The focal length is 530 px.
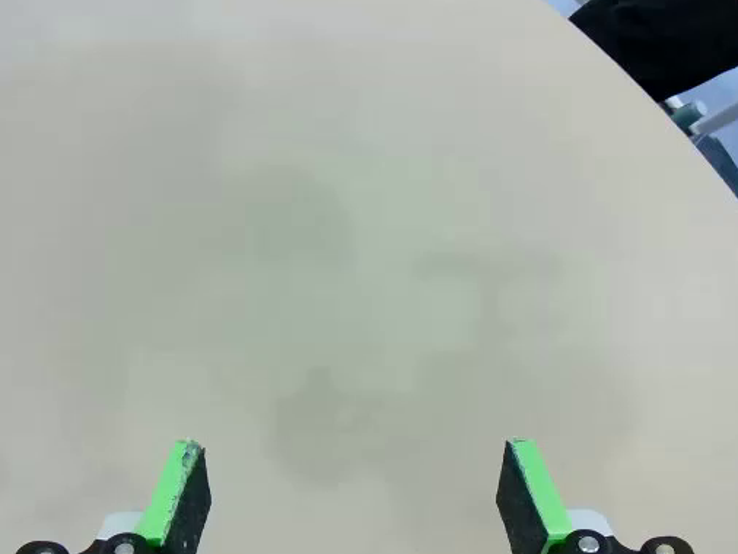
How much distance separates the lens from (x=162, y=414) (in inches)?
9.29

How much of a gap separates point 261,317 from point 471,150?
0.151m

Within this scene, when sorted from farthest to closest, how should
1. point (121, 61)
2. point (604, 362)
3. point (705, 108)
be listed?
point (705, 108)
point (604, 362)
point (121, 61)

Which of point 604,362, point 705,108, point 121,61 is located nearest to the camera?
point 121,61

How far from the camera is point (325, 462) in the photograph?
24.9 cm

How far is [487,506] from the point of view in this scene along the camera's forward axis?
26.3 centimetres

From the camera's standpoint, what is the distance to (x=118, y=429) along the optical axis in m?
0.230

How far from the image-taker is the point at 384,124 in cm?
28.7

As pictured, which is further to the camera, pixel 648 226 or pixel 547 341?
pixel 648 226

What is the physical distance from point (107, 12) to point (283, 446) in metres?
0.271

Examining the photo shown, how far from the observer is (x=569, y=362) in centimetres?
28.8

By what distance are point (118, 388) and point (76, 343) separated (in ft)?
0.104

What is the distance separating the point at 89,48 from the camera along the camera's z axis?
0.258 meters

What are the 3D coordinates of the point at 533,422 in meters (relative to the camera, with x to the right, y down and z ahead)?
(0.092, 0.079, 0.277)

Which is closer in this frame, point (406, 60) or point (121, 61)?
point (121, 61)

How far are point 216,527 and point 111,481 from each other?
0.057m

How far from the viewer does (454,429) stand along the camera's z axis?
0.266 m

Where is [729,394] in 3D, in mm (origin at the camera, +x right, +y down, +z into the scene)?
(264, 81, 315)

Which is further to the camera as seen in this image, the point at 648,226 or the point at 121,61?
the point at 648,226

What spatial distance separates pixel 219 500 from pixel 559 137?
287mm

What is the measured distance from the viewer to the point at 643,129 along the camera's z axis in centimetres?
33.3

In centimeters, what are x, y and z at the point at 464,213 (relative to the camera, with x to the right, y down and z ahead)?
(5.3, -3.5, 28.8)

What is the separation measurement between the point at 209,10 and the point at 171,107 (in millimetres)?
69
